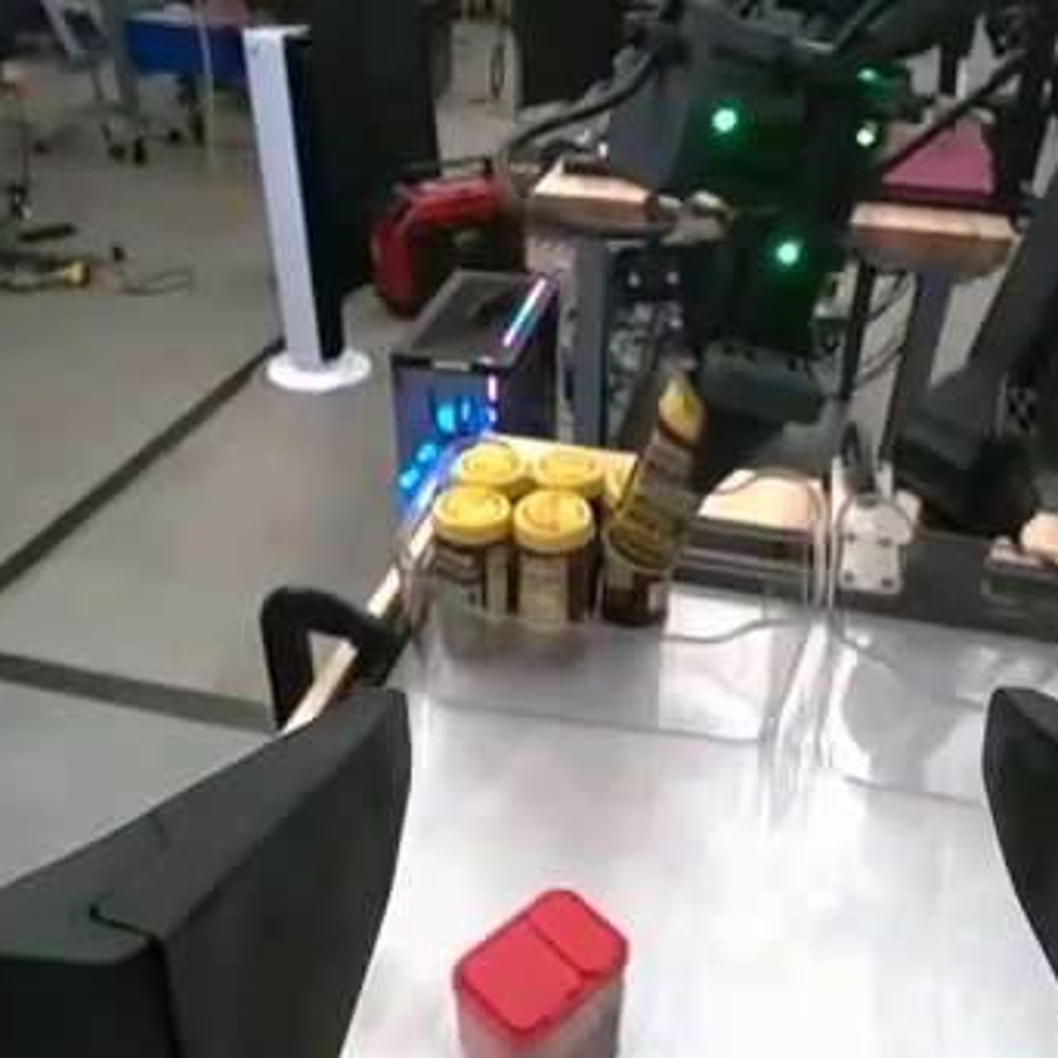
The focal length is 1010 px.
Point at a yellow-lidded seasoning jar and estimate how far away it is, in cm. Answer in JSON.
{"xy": [654, 511], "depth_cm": 57.6}
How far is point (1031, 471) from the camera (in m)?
0.66
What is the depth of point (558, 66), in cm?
440.5
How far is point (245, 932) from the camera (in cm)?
6.7
